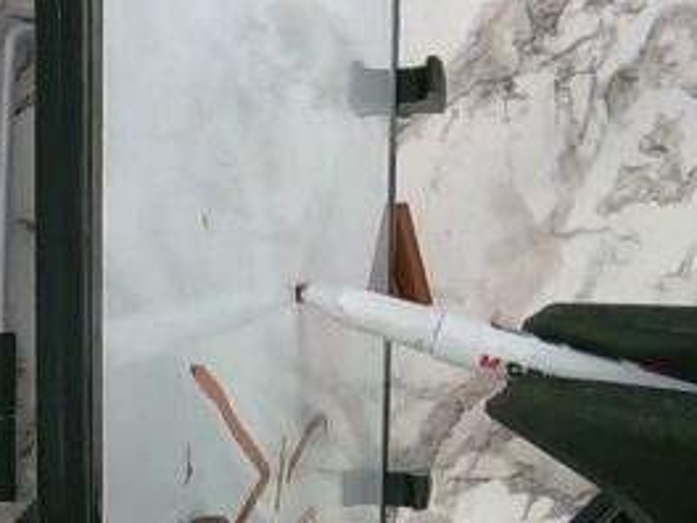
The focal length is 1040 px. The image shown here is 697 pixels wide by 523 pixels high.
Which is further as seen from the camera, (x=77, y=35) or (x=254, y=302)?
(x=254, y=302)

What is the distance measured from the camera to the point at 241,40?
17.0 centimetres

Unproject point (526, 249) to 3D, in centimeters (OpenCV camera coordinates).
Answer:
(7.5, -0.4, 47.2)

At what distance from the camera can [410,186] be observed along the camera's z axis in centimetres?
43.0

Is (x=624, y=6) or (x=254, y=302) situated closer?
(x=254, y=302)

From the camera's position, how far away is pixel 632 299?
0.518 metres

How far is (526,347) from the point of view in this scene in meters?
0.199

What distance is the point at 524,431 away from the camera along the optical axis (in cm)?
20.0

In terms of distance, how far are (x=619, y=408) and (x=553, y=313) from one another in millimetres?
24

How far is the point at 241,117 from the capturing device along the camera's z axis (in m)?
0.170

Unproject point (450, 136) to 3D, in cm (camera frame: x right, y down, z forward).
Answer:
(3.9, -4.9, 44.5)

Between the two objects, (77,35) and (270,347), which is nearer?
(77,35)

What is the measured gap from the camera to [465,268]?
449 mm

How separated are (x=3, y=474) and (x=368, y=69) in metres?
0.166

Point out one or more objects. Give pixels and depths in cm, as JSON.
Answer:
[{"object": "black handle", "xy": [1, 416], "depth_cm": 30.9}]

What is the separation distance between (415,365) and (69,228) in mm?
336

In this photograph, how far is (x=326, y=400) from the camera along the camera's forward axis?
0.250 m

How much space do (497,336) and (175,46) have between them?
0.093m
